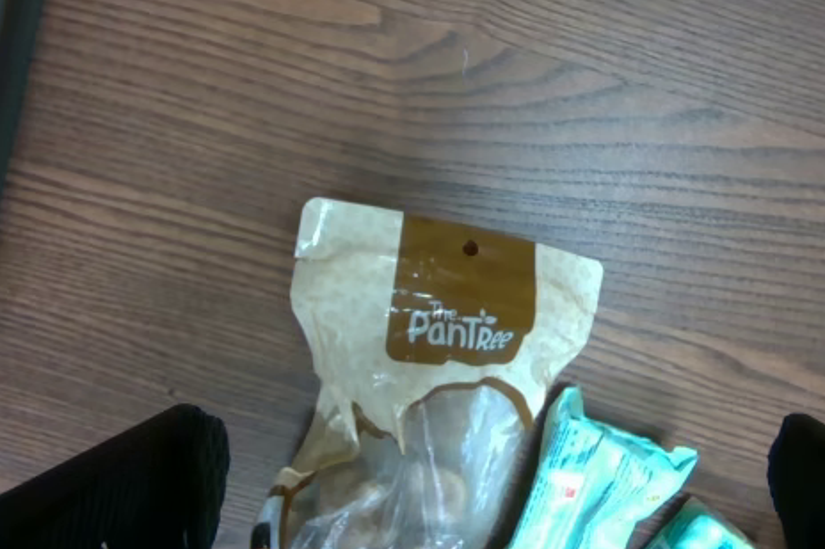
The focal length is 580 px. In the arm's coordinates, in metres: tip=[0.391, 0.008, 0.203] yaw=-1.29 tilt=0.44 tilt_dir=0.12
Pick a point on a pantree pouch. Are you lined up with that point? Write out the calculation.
Pantree pouch: at (445, 308)
Going straight down, the gripper lands at: (463, 306)
Offset right in the picture ≈ -0.008 m
Offset up in the picture ≈ -0.001 m
Picture right, in the arm's axes = (cos(yaw), sin(yaw)) = (cos(-1.29), sin(-1.29)) = (0.277, -0.961)
Picture up, in the arm's axes = (-sin(yaw), cos(yaw)) = (0.961, 0.277)
Move = offset right × picture right + offset up × picture up = -0.008 × (0.277, -0.961) + (-0.001) × (0.961, 0.277) = (-0.003, 0.007) m
New position = tip + move = (0.391, 0.008) + (-0.003, 0.007) = (0.388, 0.015) m
Distance to move = √((-0.003)² + 0.007²) = 0.008 m
Lined up (within 0.02 m)? 0.008 < 0.02, so yes
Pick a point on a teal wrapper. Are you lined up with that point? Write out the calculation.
Teal wrapper: at (690, 526)
Going straight down, the gripper lands at: (463, 306)
Offset right in the picture ≈ 0.118 m
Offset up in the picture ≈ -0.117 m
Picture right, in the arm's axes = (cos(yaw), sin(yaw)) = (cos(-1.29), sin(-1.29)) = (0.277, -0.961)
Picture up, in the arm's axes = (-sin(yaw), cos(yaw)) = (0.961, 0.277)
Move = offset right × picture right + offset up × picture up = 0.118 × (0.277, -0.961) + (-0.117) × (0.961, 0.277) = (-0.080, -0.146) m
New position = tip + move = (0.391, 0.008) + (-0.080, -0.146) = (0.311, -0.138) m
Distance to move = √((-0.080)² + (-0.146)²) = 0.166 m
Lined up (within 0.02 m)? 0.166 ≥ 0.02, so no
